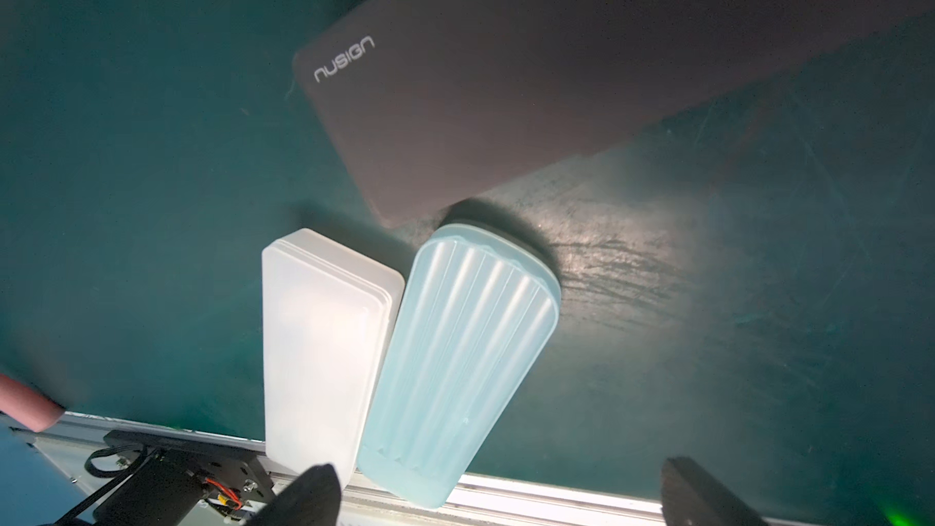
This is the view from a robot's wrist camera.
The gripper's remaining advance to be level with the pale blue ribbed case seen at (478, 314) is 86 millimetres.
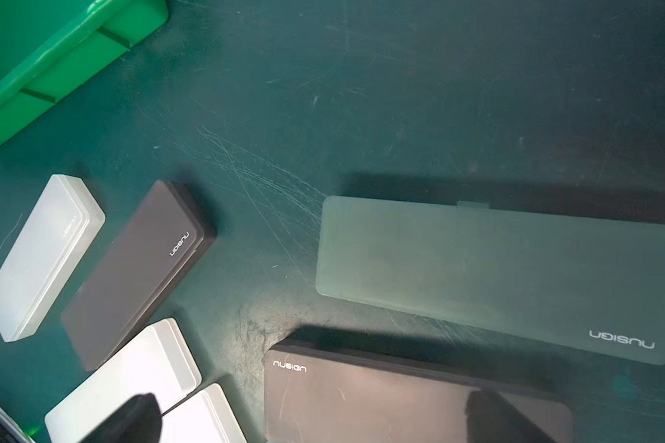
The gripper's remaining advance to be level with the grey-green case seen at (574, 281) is 91 millimetres.
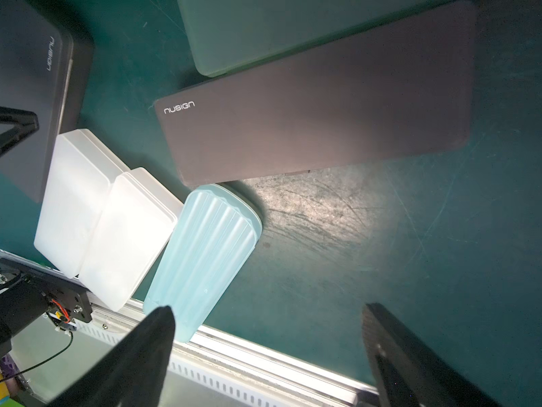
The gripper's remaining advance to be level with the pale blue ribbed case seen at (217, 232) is 111 millimetres.
